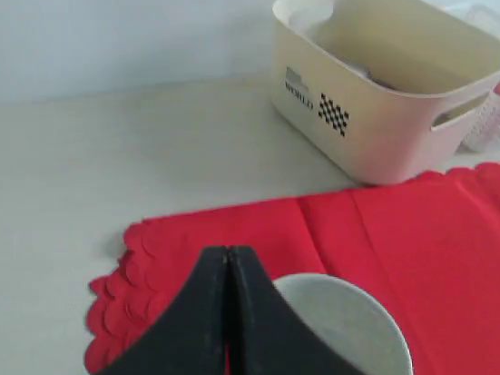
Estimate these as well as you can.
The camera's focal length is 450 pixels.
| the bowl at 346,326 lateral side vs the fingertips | right |
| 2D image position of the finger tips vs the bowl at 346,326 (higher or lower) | higher |
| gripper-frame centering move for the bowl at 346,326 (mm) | right by 102 / down by 199 |
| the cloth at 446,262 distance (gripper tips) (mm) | 391 |
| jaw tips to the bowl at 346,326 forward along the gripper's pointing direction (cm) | 21 |
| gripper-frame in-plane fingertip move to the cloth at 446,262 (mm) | right by 213 / down by 177 |
